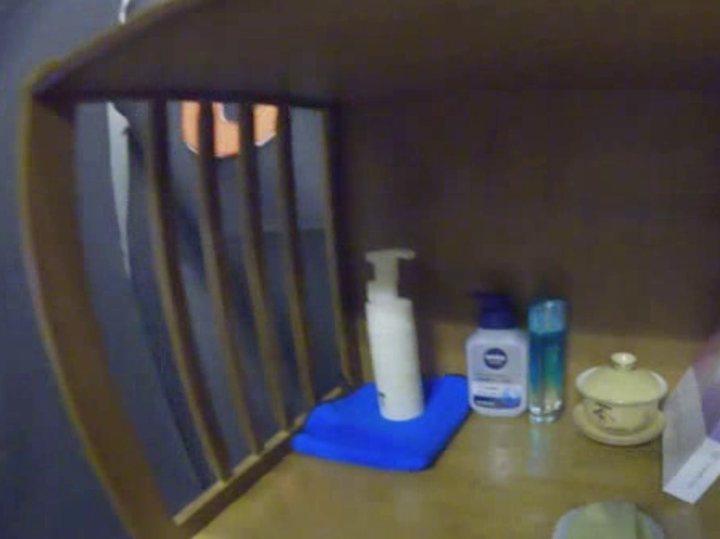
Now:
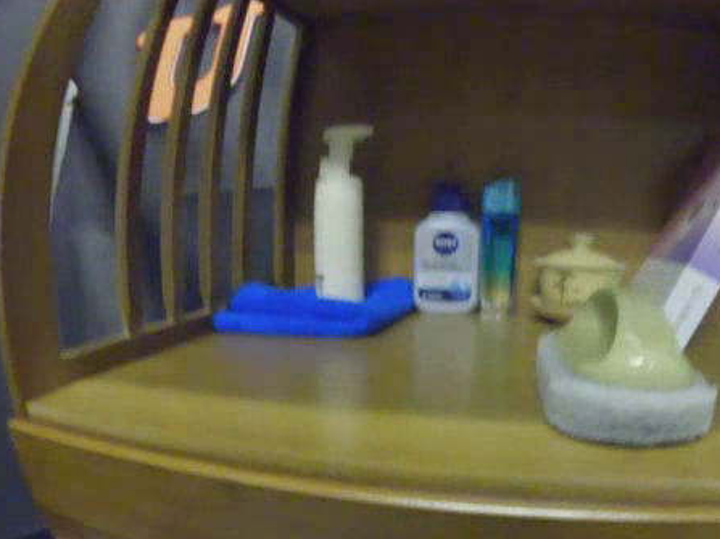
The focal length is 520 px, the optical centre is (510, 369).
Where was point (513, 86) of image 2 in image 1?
[558, 180]
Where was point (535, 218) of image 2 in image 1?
[582, 325]
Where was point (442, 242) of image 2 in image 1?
[491, 357]
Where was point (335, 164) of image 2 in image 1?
[383, 289]
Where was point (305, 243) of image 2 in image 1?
[365, 349]
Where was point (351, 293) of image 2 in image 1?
[412, 410]
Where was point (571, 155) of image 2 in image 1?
[621, 258]
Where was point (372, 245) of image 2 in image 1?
[431, 340]
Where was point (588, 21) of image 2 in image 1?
[638, 95]
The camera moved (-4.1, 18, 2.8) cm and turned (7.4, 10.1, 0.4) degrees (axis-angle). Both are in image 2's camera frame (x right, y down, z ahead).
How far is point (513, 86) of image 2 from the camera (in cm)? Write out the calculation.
Match in image 1: (558, 180)
Lens distortion: too large to triangulate
Estimated depth ≈ 43.7 cm
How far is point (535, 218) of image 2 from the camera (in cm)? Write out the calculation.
Match in image 1: (582, 325)
Lens distortion: too large to triangulate
Estimated depth ≈ 48.3 cm
